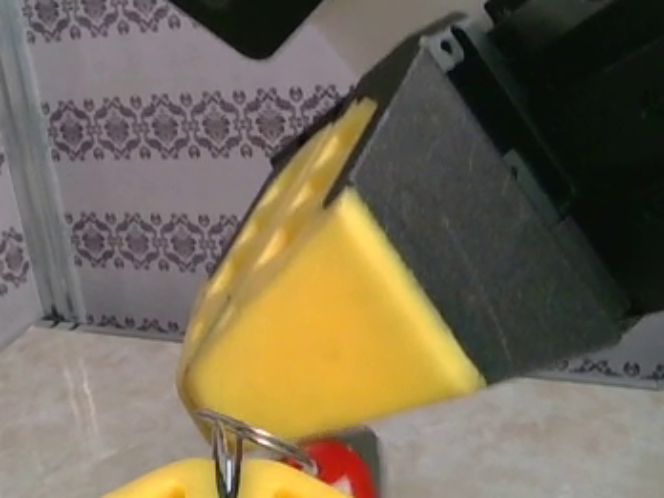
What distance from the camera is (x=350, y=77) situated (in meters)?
0.699

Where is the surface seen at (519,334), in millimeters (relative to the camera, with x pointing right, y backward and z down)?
(28, -120, 13)

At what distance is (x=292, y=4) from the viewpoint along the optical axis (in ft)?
0.531

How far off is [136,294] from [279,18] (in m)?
0.745

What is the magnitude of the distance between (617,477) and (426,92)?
485 mm

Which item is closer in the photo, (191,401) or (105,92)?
(191,401)

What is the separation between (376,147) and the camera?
11.6 centimetres

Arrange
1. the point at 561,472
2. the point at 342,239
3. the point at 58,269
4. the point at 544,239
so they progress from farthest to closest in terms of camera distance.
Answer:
the point at 58,269, the point at 561,472, the point at 544,239, the point at 342,239

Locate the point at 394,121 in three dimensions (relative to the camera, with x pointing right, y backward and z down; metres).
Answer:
(0.009, -0.120, -0.020)

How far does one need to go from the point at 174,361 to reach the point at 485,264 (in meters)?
0.638

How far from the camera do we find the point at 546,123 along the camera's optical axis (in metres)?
0.147

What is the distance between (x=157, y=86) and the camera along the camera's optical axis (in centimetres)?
75.7

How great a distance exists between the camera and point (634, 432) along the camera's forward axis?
1.928 ft

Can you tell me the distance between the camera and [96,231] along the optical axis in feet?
2.795

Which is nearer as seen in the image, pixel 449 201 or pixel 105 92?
pixel 449 201

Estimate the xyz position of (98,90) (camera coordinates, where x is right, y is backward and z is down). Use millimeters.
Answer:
(-251, -778, -170)

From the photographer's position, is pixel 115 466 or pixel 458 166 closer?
pixel 458 166

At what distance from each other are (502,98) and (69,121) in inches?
29.21

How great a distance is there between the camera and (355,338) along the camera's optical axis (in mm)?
112

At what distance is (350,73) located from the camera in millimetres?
692

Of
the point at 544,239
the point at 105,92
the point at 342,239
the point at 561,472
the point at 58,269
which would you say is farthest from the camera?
the point at 58,269

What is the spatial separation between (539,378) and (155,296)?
42.3 cm

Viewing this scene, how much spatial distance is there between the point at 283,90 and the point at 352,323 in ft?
2.079
